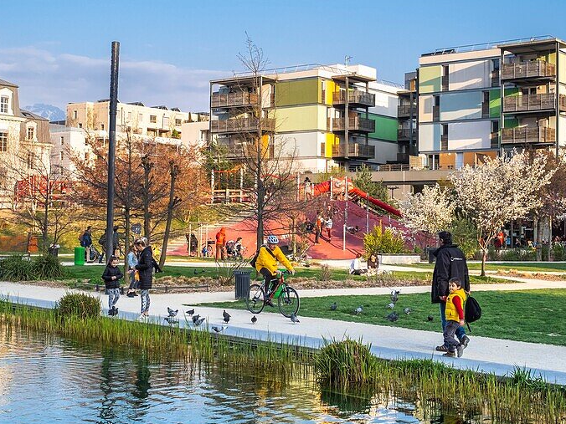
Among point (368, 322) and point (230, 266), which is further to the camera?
point (230, 266)

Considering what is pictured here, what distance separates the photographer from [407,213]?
4338 centimetres

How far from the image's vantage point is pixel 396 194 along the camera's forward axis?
76.1m

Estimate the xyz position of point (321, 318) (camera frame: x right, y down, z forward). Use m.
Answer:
(0.77, 2.09, 18.48)

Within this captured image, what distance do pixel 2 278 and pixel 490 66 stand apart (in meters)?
56.6

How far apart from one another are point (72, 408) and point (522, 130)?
66839 millimetres

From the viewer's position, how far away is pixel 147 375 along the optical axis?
12.3 meters

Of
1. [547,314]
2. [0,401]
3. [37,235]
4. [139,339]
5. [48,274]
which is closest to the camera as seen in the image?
[0,401]

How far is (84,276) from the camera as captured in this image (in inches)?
1177

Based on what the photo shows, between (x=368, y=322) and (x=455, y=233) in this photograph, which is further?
(x=455, y=233)

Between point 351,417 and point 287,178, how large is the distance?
23993 millimetres

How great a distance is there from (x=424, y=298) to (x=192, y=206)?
27276mm

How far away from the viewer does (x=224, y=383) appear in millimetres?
11696

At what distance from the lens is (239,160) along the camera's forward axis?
4193 centimetres

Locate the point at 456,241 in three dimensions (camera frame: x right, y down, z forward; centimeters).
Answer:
(612, 103, 3296)

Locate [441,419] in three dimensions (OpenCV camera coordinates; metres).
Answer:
(1.65, 2.16, 9.78)

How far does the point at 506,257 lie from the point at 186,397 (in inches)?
1675

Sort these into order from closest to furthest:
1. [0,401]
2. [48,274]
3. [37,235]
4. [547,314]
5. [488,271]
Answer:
[0,401] → [547,314] → [48,274] → [488,271] → [37,235]

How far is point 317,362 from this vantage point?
12030 mm

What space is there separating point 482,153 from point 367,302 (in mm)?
57093

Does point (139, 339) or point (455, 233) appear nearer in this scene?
point (139, 339)

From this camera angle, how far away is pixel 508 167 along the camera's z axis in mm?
44437

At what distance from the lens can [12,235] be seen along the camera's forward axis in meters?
52.9
